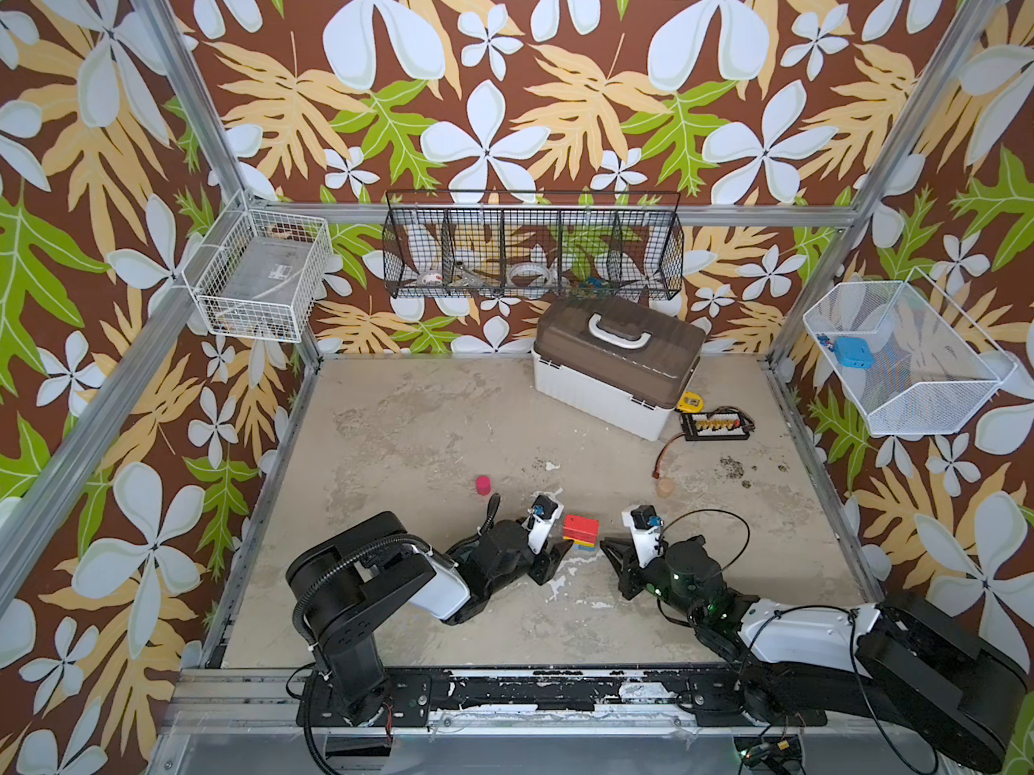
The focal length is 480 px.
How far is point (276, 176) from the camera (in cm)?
90.5
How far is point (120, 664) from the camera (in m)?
0.656
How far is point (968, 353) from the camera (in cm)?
71.2
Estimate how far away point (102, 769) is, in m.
0.616
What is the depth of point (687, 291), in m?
1.115
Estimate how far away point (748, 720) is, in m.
0.733
